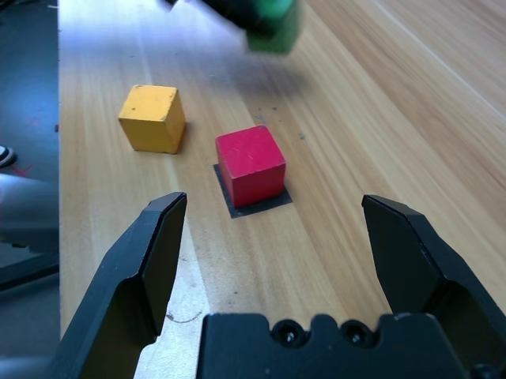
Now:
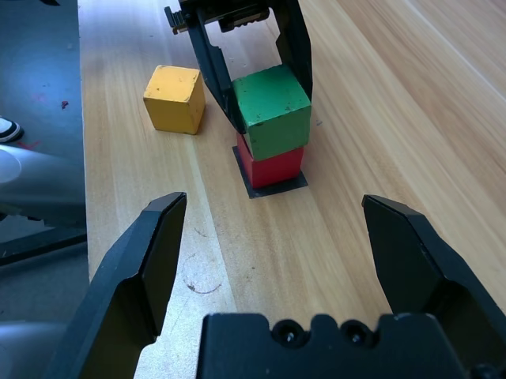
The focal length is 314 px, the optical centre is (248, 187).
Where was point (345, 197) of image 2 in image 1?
[332, 213]
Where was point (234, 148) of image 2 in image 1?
[215, 166]
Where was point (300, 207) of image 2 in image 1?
[284, 225]
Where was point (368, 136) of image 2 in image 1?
[354, 148]
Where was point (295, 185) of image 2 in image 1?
[278, 203]
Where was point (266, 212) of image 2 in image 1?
[249, 231]
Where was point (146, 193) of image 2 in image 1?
[123, 216]
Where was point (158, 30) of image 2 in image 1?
[139, 50]
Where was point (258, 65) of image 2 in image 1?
[240, 81]
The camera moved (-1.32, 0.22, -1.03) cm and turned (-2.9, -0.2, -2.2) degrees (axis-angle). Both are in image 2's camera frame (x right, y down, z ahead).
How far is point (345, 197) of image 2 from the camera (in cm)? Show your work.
Match in image 1: (332, 213)
Lens distortion: small
With the camera's turn undone = (332, 213) rotated by (2.9, 0.2, 2.2) degrees = (332, 200)
Disparity in x = 332 - 345 = -13 px
Pixels from centre = 332 - 248 = 84 px
Depth = (focal length * move right - pixels from centre * move ahead) / disparity = (314 * (-1.32) - 84 * (-1.03)) / (-13) = (-414.48 - (-86.52)) / (-13) = -327.96 / (-13) = 25.2 cm
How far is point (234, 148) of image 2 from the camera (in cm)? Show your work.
Match in image 1: (215, 166)
Lens distortion: small
With the camera's turn undone = (215, 166) rotated by (2.9, 0.2, 2.2) degrees = (217, 149)
Disparity in x = 217 - 234 = -17 px
Pixels from centre = 217 - 248 = -31 px
Depth = (focal length * move right - pixels from centre * move ahead) / disparity = (314 * (-1.32) - (-31) * (-1.03)) / (-17) = (-414.48 - 31.93) / (-17) = -446.41 / (-17) = 26.3 cm
